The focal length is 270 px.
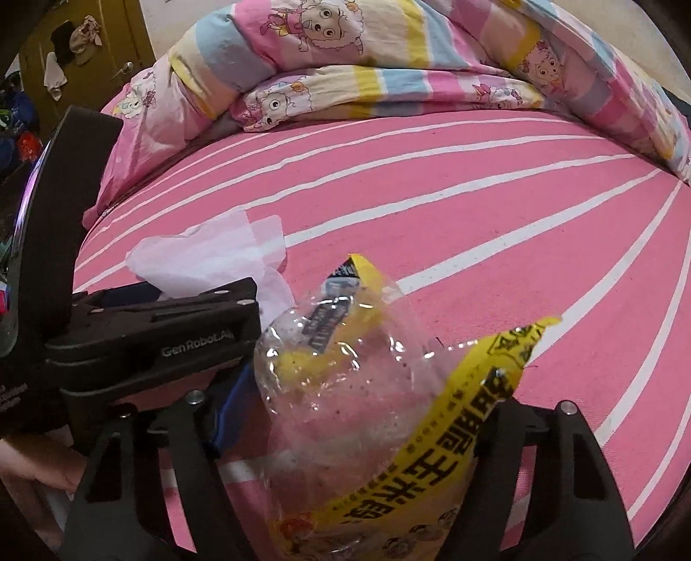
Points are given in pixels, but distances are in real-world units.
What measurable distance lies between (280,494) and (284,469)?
0.041 ft

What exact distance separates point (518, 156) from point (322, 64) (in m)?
0.29

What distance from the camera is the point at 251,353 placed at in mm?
105

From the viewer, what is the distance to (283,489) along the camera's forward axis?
8.4 centimetres

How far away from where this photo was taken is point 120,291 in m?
0.14

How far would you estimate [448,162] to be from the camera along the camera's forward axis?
225 mm

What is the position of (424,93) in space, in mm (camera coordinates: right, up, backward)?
(111, 261, -300)

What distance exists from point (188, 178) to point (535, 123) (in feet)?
1.77

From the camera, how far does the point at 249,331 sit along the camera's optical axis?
10.6 centimetres

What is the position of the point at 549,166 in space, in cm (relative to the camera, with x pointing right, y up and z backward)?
(22.7, 12.4, -21.3)

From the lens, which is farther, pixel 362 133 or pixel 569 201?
pixel 362 133

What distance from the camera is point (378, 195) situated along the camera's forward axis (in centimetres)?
20.0

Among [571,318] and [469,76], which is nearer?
[571,318]

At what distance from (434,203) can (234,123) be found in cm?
37.5

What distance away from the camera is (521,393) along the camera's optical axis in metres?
0.10

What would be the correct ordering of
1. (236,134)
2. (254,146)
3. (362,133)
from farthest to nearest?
1. (236,134)
2. (254,146)
3. (362,133)

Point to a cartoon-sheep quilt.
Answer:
[388,56]

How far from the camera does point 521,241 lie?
151 mm
